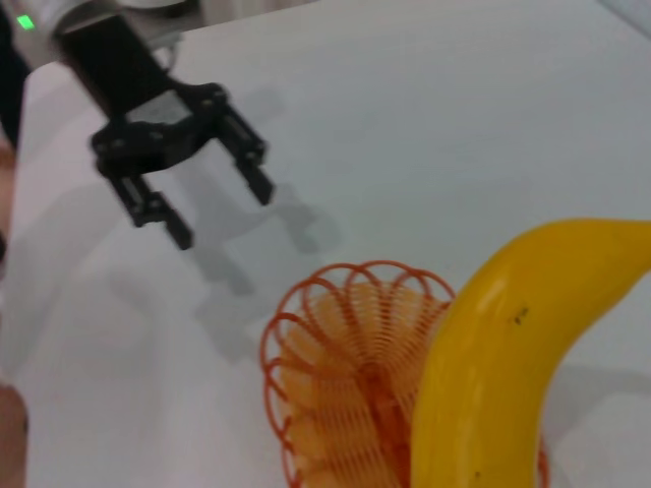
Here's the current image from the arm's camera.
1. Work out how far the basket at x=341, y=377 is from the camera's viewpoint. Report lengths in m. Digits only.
0.360
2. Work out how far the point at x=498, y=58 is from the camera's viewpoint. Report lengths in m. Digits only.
0.603
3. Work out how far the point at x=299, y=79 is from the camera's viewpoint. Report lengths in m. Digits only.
0.613
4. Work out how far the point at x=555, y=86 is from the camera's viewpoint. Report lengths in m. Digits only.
0.559
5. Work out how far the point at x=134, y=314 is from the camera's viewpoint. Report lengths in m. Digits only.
0.426
